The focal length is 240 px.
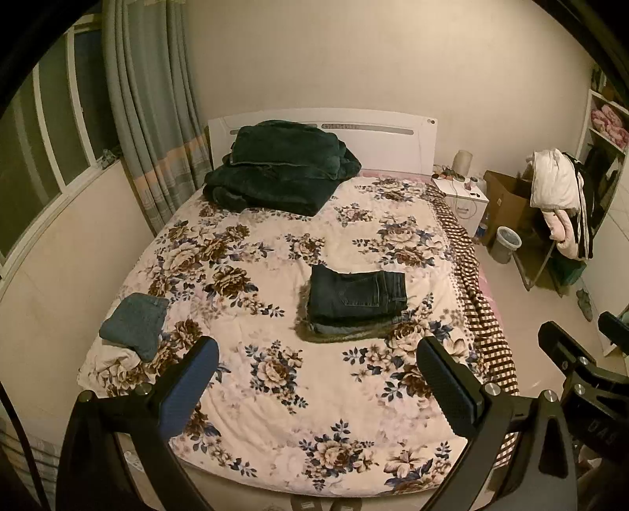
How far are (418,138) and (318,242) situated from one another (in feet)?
4.172

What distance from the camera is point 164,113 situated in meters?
1.156

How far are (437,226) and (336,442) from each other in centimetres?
116.7

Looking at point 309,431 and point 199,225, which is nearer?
point 309,431

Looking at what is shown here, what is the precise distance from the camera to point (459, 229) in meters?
1.208

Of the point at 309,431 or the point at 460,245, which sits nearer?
the point at 309,431

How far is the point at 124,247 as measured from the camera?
3.679ft

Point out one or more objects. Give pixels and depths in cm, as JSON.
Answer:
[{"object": "floral bedspread", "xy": [275, 393], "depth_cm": 65.7}, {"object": "white headboard", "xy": [389, 138], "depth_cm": 161.4}, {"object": "brown checked sheet", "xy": [478, 299], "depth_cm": 86.1}, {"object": "folded blue-grey garment", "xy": [136, 324], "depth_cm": 71.3}, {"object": "lighter folded garment", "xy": [346, 331], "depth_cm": 73.8}, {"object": "folded dark denim pants", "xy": [357, 294], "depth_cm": 75.3}]

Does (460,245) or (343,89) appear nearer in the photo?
(460,245)

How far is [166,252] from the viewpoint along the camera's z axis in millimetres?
1078

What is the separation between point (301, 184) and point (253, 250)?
479 millimetres

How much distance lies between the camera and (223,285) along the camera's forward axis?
3.107 ft

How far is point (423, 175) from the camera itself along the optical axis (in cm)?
173.9

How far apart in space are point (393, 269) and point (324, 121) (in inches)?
49.69

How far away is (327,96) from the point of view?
148.2 centimetres

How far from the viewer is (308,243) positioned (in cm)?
113.0

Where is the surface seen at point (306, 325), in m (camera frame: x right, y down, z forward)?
(-0.046, 0.209, 0.825)

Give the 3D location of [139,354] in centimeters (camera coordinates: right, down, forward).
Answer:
(-66.6, 32.7, 66.2)
